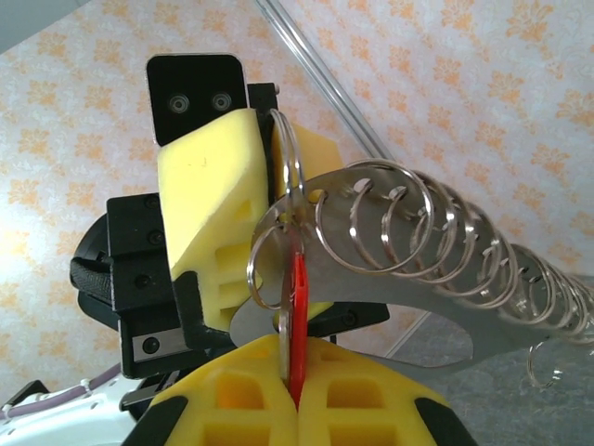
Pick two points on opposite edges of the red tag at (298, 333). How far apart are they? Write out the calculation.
True span ~ 3.2 cm
Edges: (296, 406), (302, 254)
Span in pixels = sqrt((302 - 296)**2 + (406 - 254)**2) = 152 px
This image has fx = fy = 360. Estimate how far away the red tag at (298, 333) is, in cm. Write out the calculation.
Distance from the camera = focal length * true span / span in pixels = 360 * 3.2 / 152 = 7.6 cm
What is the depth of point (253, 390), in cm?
7.1
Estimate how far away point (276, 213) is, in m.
0.07
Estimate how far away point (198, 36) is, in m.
0.75
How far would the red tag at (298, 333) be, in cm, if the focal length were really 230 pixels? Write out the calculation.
Distance from the camera = focal length * true span / span in pixels = 230 * 3.2 / 152 = 4.8 cm
